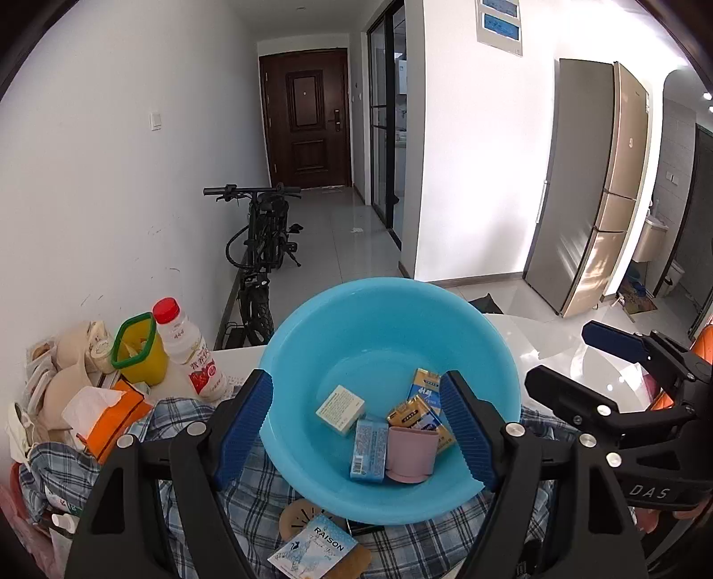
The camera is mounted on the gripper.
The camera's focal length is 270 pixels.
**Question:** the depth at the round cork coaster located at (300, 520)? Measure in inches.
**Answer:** 9.6 inches.

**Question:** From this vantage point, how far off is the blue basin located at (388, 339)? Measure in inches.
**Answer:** 16.7 inches.

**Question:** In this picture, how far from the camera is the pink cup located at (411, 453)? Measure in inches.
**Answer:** 11.4 inches.

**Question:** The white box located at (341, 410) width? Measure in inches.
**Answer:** 1.9 inches.

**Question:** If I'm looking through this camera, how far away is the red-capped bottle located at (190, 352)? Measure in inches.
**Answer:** 13.3 inches.

